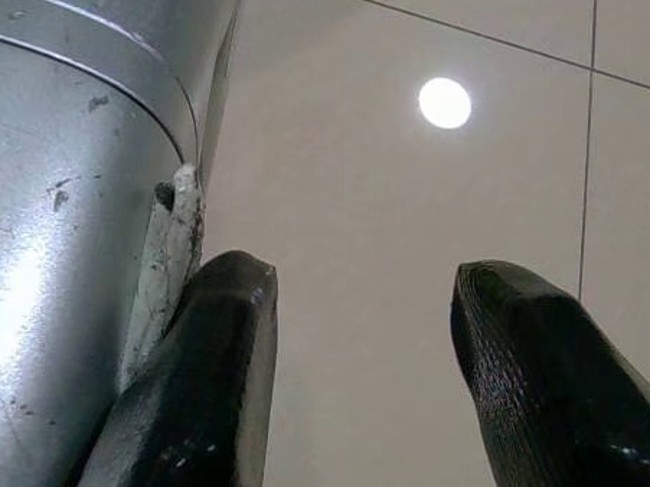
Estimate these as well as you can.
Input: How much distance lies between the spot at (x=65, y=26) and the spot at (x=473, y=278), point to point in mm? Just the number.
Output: 76
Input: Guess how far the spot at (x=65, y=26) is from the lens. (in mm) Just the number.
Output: 93
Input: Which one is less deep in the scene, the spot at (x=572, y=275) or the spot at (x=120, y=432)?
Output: spot at (x=120, y=432)
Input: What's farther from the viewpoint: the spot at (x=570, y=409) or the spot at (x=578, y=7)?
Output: spot at (x=578, y=7)
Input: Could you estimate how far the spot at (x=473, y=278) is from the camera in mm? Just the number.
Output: 89
